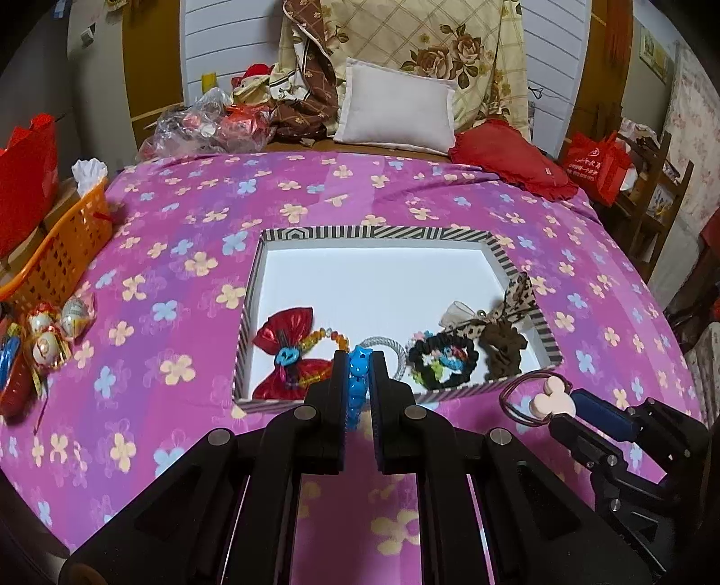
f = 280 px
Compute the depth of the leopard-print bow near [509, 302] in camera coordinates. Somewhere near 28.6 centimeters.
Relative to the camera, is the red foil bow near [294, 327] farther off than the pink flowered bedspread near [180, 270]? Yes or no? No.
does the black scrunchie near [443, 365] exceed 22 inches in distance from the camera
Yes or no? No.
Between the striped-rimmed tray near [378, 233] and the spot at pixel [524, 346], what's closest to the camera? The spot at pixel [524, 346] sits closer.
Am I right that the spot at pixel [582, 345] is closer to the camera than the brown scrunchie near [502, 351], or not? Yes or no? No.
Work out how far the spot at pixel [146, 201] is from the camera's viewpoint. 45.1 centimeters.
